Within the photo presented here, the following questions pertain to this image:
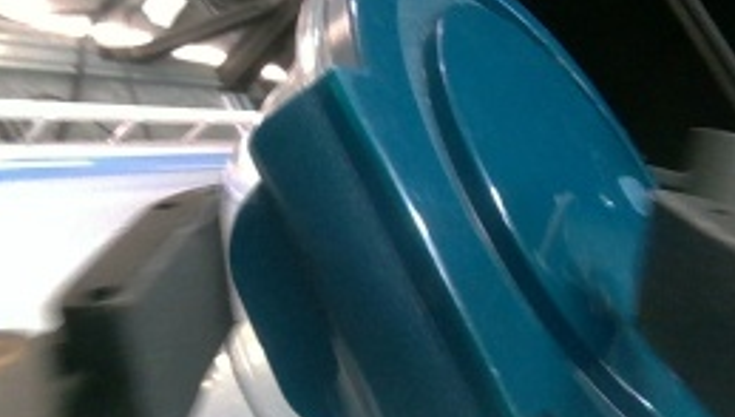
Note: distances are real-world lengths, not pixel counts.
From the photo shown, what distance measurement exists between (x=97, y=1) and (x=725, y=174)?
1.70 m

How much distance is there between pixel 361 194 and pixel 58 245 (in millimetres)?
349

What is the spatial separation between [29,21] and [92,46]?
0.441 feet

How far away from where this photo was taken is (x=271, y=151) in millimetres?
99

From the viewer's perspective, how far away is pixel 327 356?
0.379 ft

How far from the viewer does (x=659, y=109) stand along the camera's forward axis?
0.94m

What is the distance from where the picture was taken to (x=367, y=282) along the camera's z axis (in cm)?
9.7

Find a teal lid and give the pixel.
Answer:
[532, 228]

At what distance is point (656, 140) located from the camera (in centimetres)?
95.1

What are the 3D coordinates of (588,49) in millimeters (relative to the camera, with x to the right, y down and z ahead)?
(363, -259, 1007)

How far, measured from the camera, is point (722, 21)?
35.79 inches

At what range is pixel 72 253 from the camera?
390mm

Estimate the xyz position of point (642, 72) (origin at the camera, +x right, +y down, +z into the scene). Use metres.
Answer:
(0.433, -0.213, 0.960)

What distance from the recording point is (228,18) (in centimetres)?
145.1
